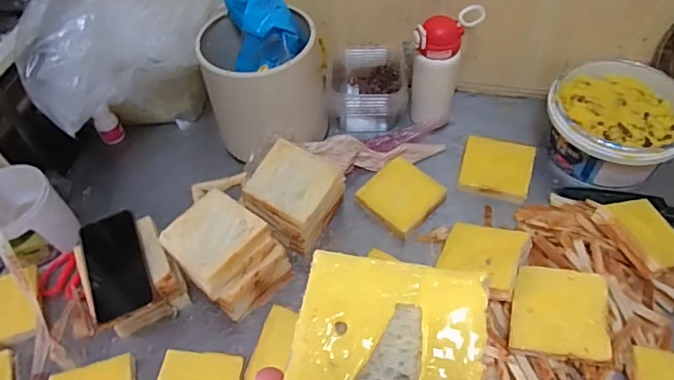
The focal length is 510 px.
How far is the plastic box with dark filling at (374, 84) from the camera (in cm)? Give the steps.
Opposite edges: (369, 46), (369, 132)
Actual size ≈ 15.5 cm
Size in pixels = 132 − 46 = 86 px
Distance = focal length × actual size / size in pixels = 510 × 15.5 / 86 = 91.9 cm
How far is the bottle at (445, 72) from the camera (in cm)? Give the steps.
Opposite edges: (471, 4), (427, 125)
Actual size ≈ 21.3 cm
Size in pixels = √((471 − 427)² + (125 − 4)²) = 129 px
Distance = focal length × actual size / size in pixels = 510 × 21.3 / 129 = 84.2 cm
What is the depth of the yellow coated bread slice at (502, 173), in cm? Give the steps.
Opposite edges: (461, 161), (532, 175)
Actual size ≈ 11.8 cm
Size in pixels = √((532 − 461)² + (175 − 161)²) = 72 px
Distance = focal length × actual size / size in pixels = 510 × 11.8 / 72 = 83.6 cm
